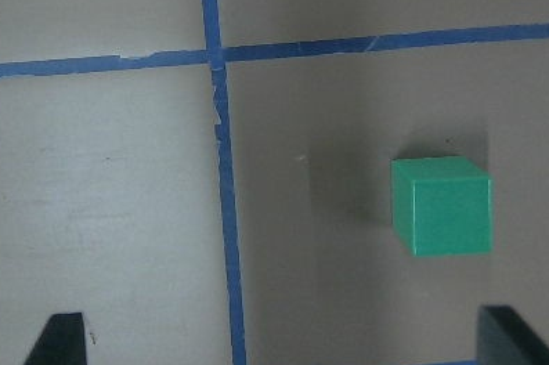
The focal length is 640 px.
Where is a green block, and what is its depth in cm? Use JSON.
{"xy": [441, 195], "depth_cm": 38.7}
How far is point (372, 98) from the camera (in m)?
0.428
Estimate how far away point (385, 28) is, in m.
0.420
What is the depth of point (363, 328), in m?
0.455
